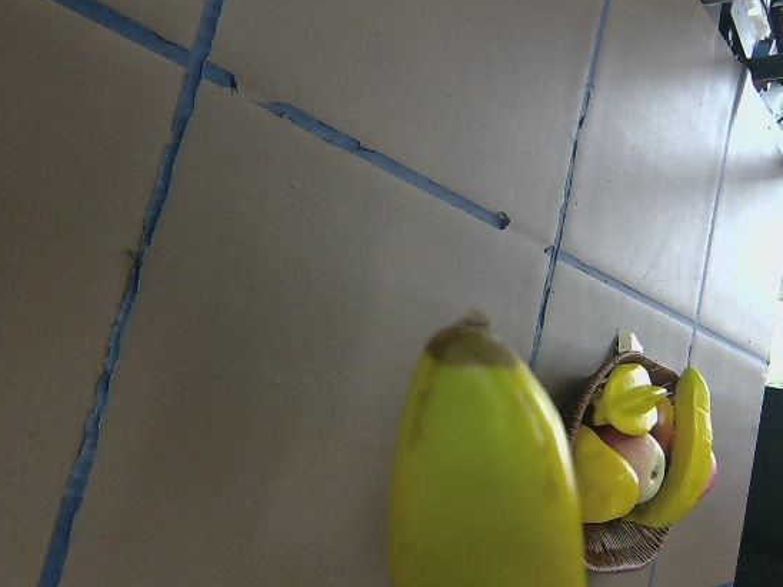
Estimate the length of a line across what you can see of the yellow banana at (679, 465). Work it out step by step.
Real size: about 16.5 cm
Edge pixels: (657, 526), (708, 390)
Apparent size = sqrt((708 - 657)^2 + (526 - 390)^2) = 145 px
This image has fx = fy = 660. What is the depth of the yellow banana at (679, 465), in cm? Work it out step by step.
Depth = focal length * real size / apparent size = 660 * 16.5 / 145 = 75.1 cm
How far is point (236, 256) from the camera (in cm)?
38.9
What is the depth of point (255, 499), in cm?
41.2
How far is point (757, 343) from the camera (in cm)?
116.7
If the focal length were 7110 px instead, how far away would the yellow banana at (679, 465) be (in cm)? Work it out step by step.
Depth = focal length * real size / apparent size = 7110 * 16.5 / 145 = 809.1 cm
